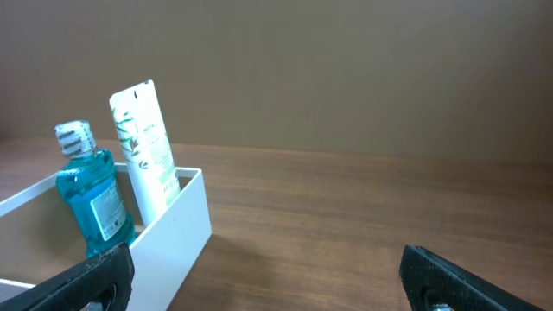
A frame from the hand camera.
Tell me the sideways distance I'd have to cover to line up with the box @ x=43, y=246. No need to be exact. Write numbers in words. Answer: left two hundred eighty-two millimetres
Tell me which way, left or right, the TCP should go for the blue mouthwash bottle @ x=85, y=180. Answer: left
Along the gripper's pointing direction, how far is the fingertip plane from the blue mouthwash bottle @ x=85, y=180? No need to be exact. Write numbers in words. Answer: one hundred seventy-seven millimetres
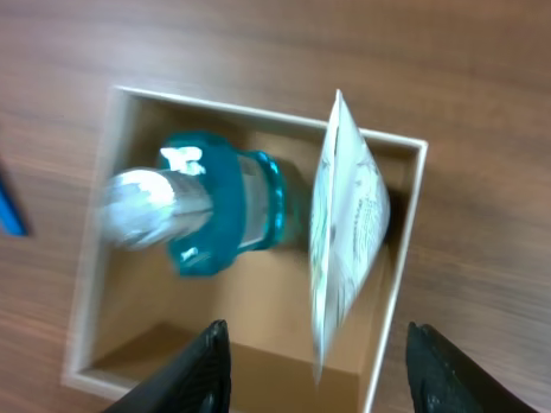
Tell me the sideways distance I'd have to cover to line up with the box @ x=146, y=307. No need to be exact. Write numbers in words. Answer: left one hundred forty-nine millimetres
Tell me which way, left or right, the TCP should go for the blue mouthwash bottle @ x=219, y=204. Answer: left
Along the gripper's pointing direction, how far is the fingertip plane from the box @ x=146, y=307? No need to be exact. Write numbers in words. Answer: one hundred seventy-three millimetres
